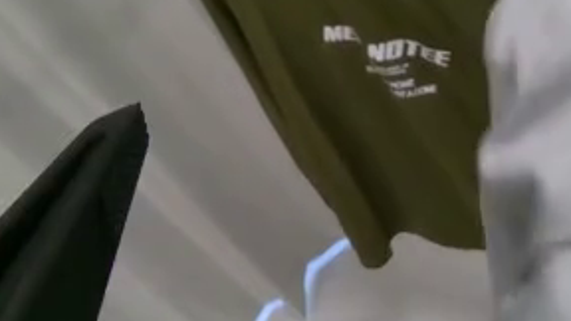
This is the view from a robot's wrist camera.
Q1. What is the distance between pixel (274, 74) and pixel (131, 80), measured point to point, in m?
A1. 0.567

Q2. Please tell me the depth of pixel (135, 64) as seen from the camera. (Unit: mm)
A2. 1152

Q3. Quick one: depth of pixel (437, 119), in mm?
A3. 650

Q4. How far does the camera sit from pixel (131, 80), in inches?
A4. 45.6

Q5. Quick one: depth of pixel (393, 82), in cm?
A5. 62.7

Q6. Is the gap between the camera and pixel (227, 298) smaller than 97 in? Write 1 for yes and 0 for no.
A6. 1

